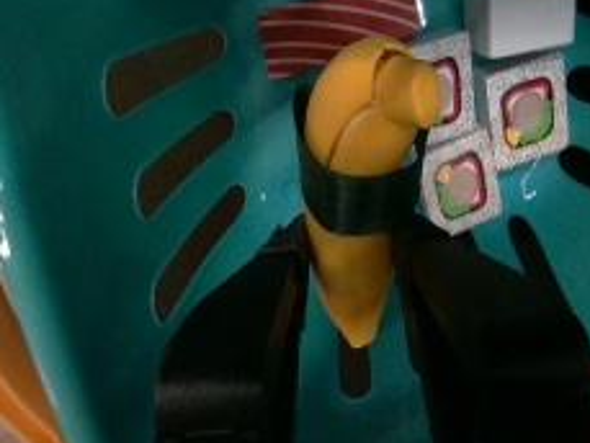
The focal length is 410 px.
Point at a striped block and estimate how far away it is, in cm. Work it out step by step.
Location: (297, 37)
Edge pixels: (263, 48), (412, 0)
Span in pixels = √((412 − 263)² + (48 − 0)²) = 157 px
Physical span ≈ 7.4 cm
Depth = focal length × physical span ÷ span in pixels = 410 × 7.4 ÷ 157 = 19.3 cm
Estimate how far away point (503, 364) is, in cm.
7.1
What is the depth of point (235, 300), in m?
0.090
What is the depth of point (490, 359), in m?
0.072
